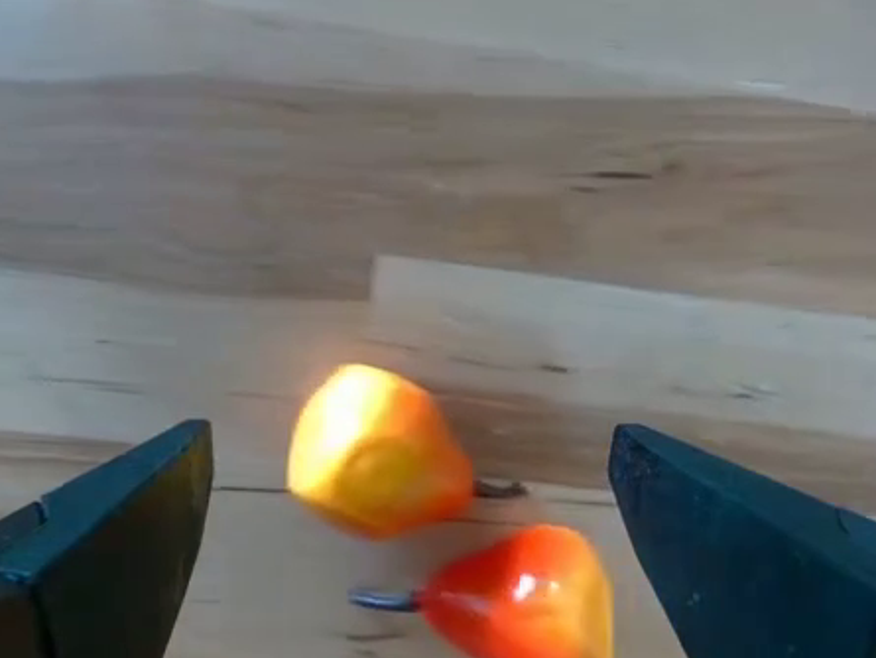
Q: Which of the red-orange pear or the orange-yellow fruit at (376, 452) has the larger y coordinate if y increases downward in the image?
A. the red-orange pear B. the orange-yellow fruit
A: A
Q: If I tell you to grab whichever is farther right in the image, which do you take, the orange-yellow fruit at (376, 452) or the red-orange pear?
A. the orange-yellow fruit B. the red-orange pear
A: B
